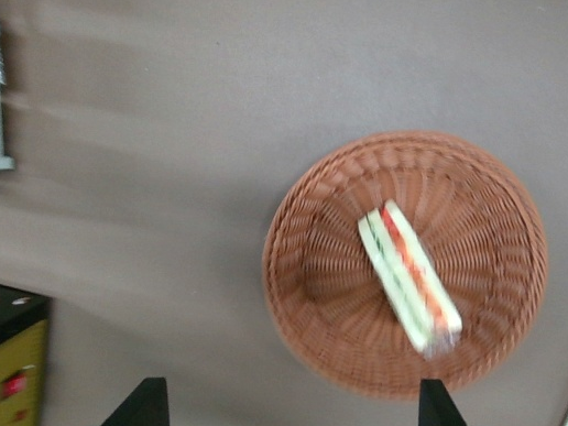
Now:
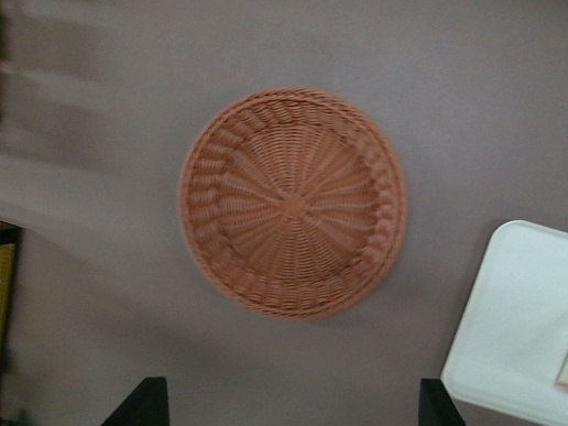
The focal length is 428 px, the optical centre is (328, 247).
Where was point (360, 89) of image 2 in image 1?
[479, 124]
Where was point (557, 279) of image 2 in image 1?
out of view
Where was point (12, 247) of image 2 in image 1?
[43, 323]
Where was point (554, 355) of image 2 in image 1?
out of view
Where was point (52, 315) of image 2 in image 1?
[95, 395]
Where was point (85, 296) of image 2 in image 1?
[136, 373]
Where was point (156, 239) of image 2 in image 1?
[224, 305]
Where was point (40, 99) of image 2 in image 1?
[66, 141]
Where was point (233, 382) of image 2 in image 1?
out of view
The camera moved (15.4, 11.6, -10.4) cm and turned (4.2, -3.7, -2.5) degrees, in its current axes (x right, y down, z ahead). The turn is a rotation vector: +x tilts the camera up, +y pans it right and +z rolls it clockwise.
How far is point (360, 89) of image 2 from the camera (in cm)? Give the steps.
Same point in image 1: (479, 124)
Lens distortion: small
Without the rotation = (479, 124) rotated by (-4.2, 3.7, 2.5) degrees = (512, 162)
Shift in x = 512 - 360 = 152 px
Pixels from centre = 512 - 328 = 184 px
Depth = (focal length × move right - pixels from centre × move ahead) / shift = (428 × 15.4 - 184 × (-10.4)) / 152 = (6591.2 - (-1913.6)) / 152 = 8504.8 / 152 = 56.0 cm
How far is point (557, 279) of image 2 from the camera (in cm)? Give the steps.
Same point in image 1: out of view, so can't triangulate
Depth by eye ≈ 57.1 cm
